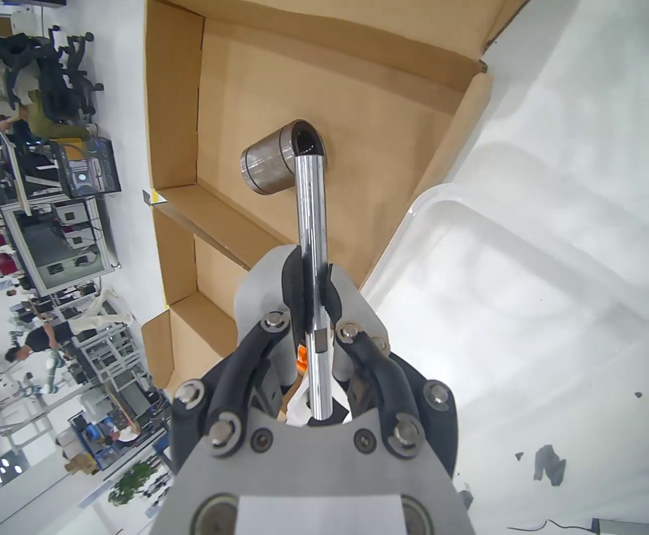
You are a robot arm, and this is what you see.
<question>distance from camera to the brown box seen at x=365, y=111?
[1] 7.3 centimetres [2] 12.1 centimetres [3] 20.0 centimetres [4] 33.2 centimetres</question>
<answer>3</answer>
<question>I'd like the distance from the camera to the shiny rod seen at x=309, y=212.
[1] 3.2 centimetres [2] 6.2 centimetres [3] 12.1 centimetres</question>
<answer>3</answer>
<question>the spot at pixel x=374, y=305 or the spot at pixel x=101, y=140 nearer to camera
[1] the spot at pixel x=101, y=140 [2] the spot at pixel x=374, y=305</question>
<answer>2</answer>
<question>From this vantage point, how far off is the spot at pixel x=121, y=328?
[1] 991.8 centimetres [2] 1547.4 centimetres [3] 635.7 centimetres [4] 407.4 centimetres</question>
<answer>4</answer>
